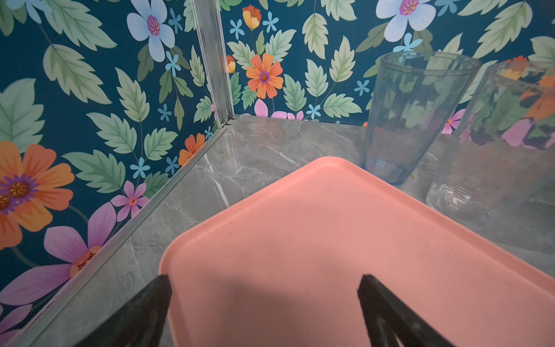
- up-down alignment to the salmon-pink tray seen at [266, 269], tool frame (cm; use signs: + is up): -7.8
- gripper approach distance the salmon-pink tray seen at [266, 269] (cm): 7.1
